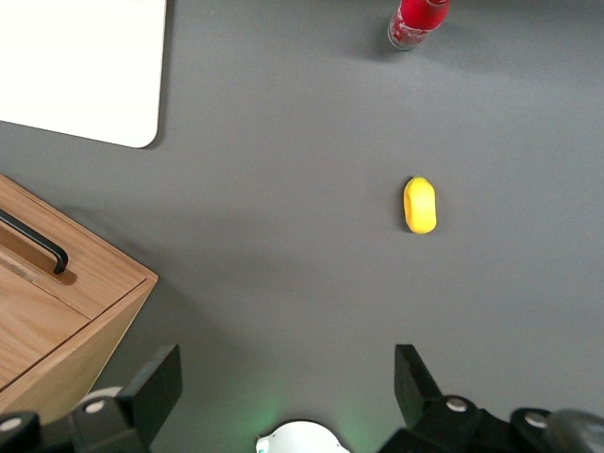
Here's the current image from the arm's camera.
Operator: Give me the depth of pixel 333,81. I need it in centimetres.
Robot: Pixel 333,81 sits about 52.7cm away.
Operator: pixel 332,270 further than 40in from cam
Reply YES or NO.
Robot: NO
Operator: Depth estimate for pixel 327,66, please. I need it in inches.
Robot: Somewhere near 20.5in.
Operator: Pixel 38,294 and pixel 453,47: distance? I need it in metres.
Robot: It's about 0.640m.
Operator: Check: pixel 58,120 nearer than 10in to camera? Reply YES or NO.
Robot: NO
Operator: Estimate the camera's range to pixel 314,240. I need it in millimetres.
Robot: Looks like 595mm.
